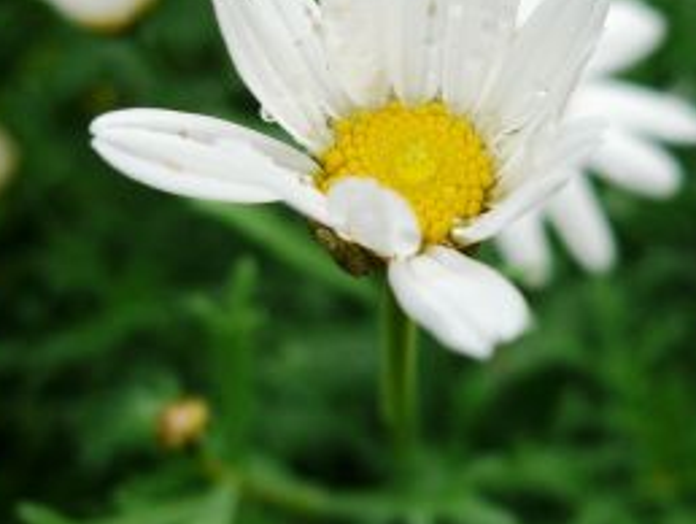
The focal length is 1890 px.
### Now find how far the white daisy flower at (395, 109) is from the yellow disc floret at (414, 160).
My estimate is 0.7 cm.

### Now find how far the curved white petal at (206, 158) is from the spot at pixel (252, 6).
My estimate is 1.3 cm.

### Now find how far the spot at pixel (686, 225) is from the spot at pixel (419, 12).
My estimate is 12.1 cm.

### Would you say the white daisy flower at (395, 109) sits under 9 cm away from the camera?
no

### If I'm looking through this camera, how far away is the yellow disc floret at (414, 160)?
The camera is 14.6 cm from the yellow disc floret at (414, 160).

